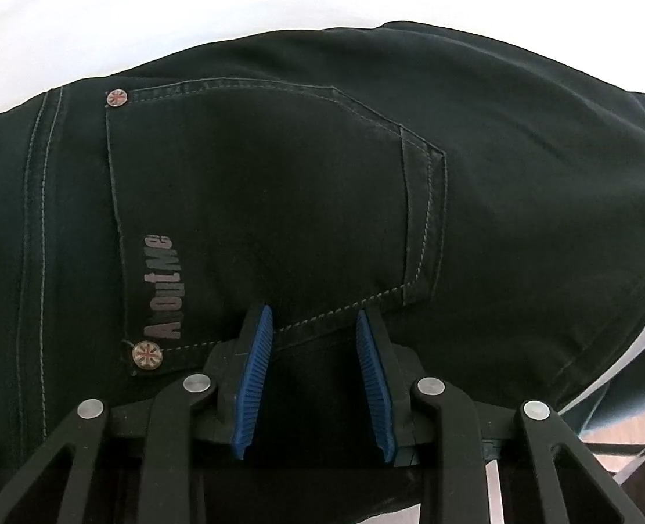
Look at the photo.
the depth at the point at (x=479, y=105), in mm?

172 millimetres

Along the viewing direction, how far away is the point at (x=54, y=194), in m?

0.117 metres

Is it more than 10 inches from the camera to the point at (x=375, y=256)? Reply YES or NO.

NO

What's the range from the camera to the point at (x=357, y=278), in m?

0.128 metres

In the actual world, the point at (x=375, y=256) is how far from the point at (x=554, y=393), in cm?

9.9 centimetres

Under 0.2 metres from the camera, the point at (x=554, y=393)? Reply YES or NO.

YES

